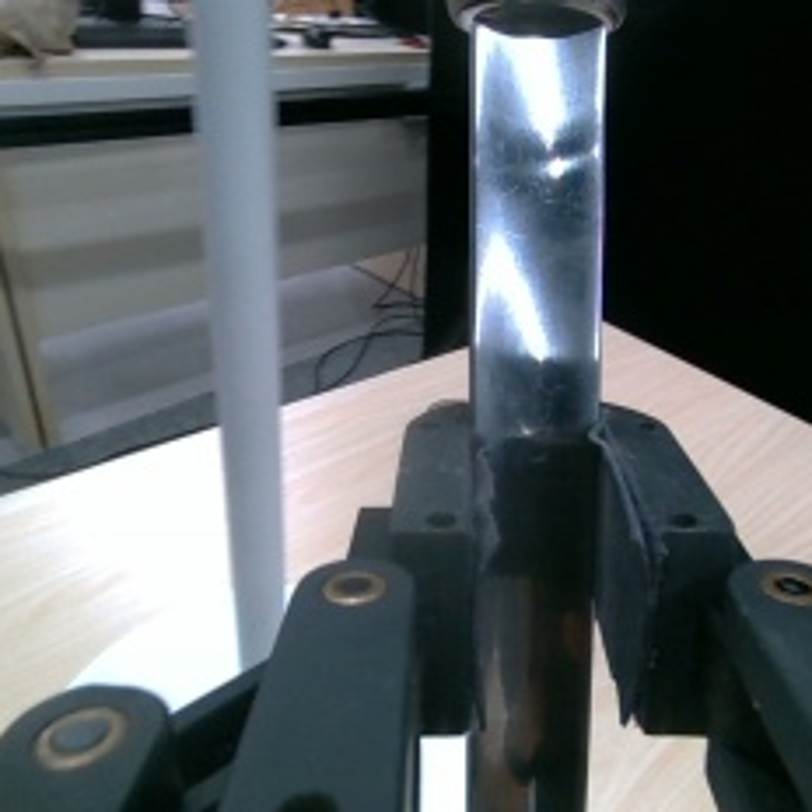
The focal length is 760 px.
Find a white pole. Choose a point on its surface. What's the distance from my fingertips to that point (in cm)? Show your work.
Where the fingertips would meet: pixel (523, 470), depth ≈ 11.4 cm
White pole: pixel (250, 530), depth ≈ 25.3 cm
Ahead = object depth − fingertip depth = 25.3 − 11.4 = 13.9 cm
Right of the fingertips ≈ -7.9 cm
Down from the fingertips ≈ 2.9 cm
Straight-line distance = √(ahead² + right² + down²) = √(13.9² + (-7.9)² + 2.9²) = 16.2 cm
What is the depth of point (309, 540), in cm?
46.7
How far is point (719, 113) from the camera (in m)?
1.06
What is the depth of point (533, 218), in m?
0.09
